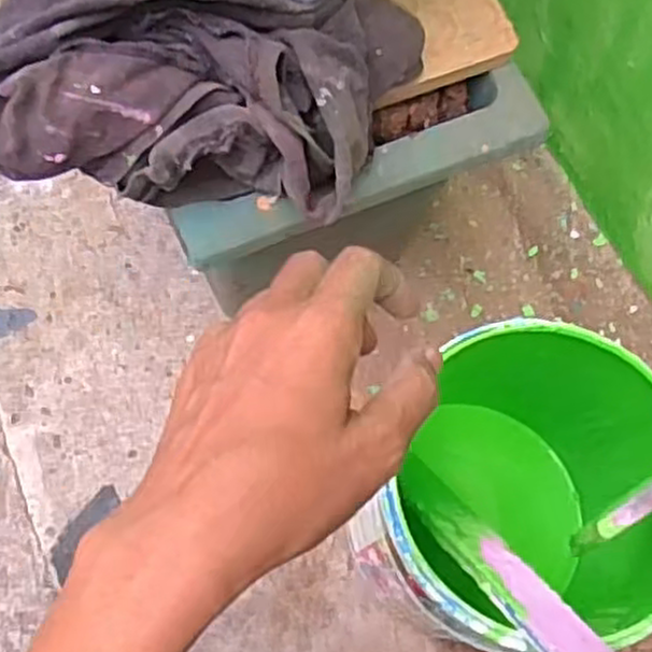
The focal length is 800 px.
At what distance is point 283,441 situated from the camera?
23.2 centimetres

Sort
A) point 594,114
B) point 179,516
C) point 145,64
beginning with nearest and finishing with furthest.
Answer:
point 179,516
point 145,64
point 594,114

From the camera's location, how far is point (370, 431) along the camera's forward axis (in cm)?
24.8

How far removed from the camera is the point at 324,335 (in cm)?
25.7

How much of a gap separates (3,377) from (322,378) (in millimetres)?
478

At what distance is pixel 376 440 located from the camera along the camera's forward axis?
24.8cm

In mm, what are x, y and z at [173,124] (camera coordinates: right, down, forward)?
(-75, -99, 391)

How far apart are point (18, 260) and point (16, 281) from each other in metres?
0.019

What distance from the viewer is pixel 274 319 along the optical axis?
26.5 cm

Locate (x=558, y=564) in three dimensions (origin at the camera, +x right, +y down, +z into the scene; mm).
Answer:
(184, 189, 641)

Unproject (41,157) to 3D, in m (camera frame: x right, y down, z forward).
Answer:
(-0.139, -0.082, 0.383)

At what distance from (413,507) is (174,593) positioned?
34.4 centimetres

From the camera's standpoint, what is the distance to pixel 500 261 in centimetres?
71.9

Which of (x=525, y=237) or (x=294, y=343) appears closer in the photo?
(x=294, y=343)

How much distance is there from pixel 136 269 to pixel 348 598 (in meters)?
0.323

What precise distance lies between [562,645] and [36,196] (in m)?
0.558

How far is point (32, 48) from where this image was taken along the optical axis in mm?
365

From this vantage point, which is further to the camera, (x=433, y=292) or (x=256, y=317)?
(x=433, y=292)

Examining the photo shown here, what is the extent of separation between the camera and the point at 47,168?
1.270ft

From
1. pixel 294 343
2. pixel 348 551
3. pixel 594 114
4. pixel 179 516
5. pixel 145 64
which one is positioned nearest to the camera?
pixel 179 516

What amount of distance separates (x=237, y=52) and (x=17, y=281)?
14.80 inches

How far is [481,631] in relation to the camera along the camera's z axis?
0.418 metres
